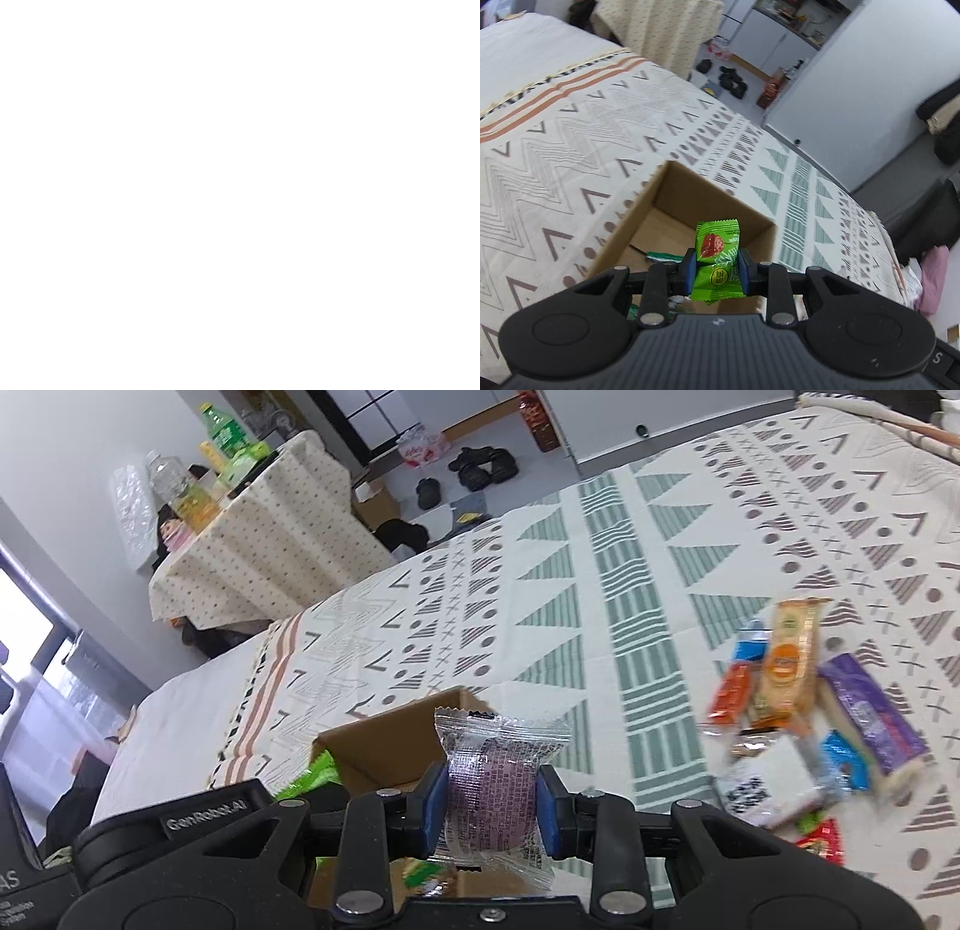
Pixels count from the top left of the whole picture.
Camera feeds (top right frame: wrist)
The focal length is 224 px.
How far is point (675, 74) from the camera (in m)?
0.560
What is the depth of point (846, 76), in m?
1.062
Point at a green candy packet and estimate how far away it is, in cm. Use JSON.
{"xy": [717, 246], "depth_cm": 14.1}
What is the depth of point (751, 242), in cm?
28.2
